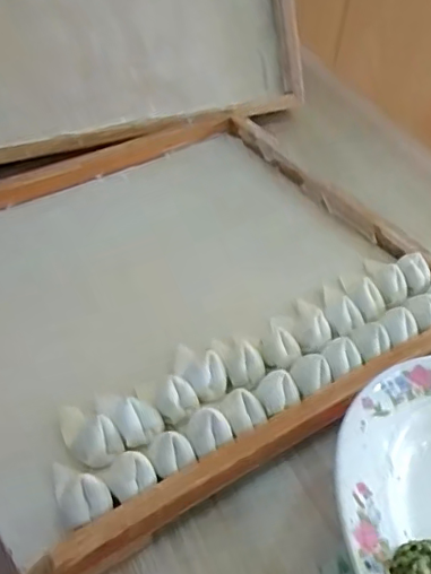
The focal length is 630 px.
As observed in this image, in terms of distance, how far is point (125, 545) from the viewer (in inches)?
15.68

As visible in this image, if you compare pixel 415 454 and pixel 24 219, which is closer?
pixel 415 454

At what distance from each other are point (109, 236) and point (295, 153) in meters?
0.298

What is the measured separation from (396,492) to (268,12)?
0.716 meters

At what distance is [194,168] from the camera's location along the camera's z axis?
2.450ft

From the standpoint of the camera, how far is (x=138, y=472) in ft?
1.369

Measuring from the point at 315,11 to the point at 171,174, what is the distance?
0.564 m

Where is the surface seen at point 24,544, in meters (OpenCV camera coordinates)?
(-0.127, 0.170, 0.399)

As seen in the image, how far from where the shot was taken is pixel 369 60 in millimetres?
1257

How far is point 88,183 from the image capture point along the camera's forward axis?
28.35 inches

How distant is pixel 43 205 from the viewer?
689mm

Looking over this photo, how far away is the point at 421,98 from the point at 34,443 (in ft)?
3.788

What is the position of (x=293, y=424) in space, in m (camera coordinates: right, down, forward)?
(0.057, 0.101, 0.455)

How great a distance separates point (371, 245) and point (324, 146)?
0.224 meters

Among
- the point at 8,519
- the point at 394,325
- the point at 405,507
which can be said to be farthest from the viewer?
the point at 394,325

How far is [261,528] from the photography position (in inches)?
17.42

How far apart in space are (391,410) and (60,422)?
246mm

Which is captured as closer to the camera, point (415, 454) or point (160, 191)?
point (415, 454)

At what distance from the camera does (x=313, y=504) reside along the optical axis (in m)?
0.456

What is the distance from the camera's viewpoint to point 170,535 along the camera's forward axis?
1.410ft

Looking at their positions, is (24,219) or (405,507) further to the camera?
(24,219)

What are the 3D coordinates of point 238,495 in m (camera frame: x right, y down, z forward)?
(0.017, 0.156, 0.458)

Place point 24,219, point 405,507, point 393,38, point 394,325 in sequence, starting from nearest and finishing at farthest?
point 405,507 → point 394,325 → point 24,219 → point 393,38
